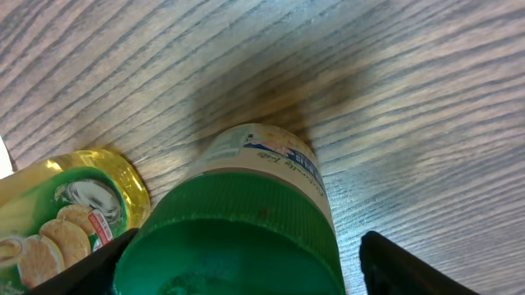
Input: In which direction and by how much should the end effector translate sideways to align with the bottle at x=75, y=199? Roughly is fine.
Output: 8 centimetres to the left
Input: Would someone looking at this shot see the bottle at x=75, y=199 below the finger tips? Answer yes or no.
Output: No
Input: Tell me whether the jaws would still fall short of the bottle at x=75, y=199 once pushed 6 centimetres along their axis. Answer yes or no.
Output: No
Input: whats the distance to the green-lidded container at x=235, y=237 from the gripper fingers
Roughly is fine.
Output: ~4 centimetres
